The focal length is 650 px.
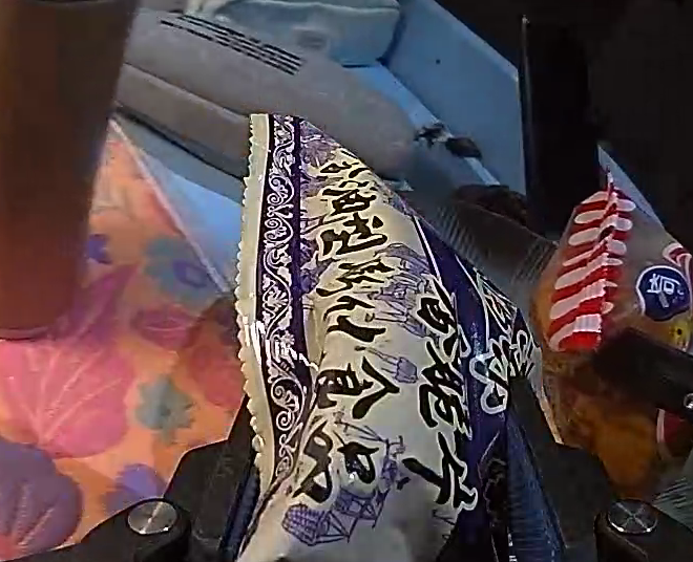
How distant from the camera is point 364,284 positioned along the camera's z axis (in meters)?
0.101

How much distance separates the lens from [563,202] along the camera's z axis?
0.428 meters

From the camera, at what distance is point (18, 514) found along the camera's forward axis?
219mm

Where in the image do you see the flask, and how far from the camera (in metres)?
[39, 106], 0.192 metres

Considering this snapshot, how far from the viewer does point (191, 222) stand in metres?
0.370

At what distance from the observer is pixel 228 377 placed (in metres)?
0.300

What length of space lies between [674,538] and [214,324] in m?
0.271

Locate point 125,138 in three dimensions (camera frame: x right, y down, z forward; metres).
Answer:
(-0.138, -0.086, 0.379)

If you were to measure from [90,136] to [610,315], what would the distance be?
190 millimetres

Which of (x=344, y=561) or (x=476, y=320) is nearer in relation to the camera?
(x=344, y=561)

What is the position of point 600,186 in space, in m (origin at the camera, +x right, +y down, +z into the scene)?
(0.188, -0.069, 0.453)

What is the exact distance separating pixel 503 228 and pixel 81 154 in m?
0.252

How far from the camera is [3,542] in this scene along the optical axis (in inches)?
8.20

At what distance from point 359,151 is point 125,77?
15.4 cm

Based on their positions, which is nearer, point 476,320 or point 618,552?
point 618,552

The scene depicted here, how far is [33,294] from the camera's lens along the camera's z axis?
25.7cm

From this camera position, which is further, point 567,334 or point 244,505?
point 567,334

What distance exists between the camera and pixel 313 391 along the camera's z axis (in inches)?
3.45
